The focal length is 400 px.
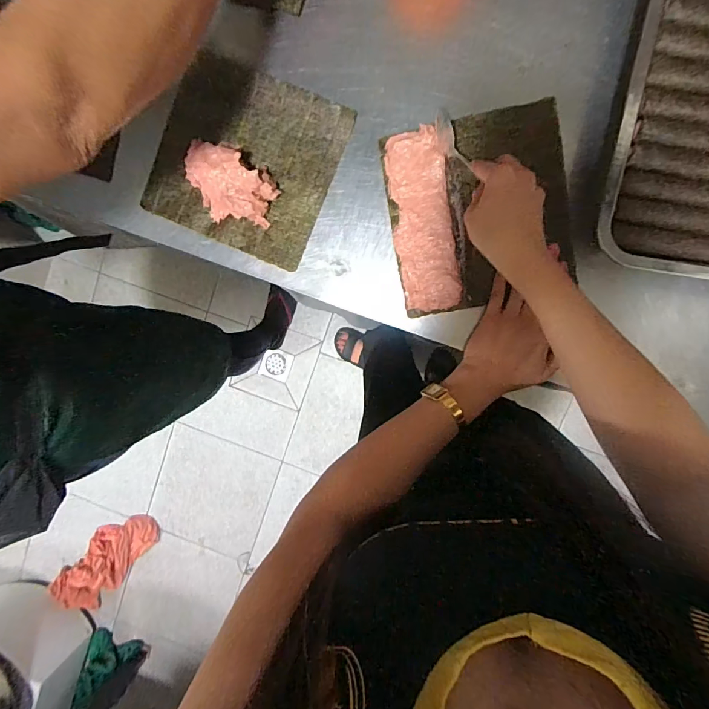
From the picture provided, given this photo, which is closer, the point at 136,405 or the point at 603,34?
the point at 603,34

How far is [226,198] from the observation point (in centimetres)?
44.1

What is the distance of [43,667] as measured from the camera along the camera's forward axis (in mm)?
1308

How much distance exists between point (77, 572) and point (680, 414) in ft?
5.936

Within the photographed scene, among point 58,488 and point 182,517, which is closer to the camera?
point 58,488

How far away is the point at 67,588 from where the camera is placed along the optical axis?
4.586 ft

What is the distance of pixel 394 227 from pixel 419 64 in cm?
17.0

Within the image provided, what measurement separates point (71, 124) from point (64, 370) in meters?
0.286

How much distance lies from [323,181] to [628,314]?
14.37 inches

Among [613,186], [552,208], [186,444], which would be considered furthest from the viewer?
[186,444]

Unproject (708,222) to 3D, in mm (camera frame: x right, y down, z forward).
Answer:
(349, -130, 396)

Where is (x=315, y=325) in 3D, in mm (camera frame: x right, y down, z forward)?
(-126, -92, 1291)

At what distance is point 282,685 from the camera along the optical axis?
27.0 cm

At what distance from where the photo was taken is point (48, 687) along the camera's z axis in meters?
1.303

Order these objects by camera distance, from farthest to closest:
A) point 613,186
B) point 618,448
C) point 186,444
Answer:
1. point 186,444
2. point 613,186
3. point 618,448

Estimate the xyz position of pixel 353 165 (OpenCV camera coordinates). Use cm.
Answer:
(-0.1, -21.0, 44.6)

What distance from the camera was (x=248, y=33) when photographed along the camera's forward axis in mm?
431

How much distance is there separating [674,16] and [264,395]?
1.217 m

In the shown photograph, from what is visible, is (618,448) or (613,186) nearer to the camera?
(618,448)

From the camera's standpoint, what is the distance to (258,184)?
440 mm

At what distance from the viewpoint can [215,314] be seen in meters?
1.314

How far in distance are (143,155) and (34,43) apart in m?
0.246

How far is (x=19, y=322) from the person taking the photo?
43.7 centimetres
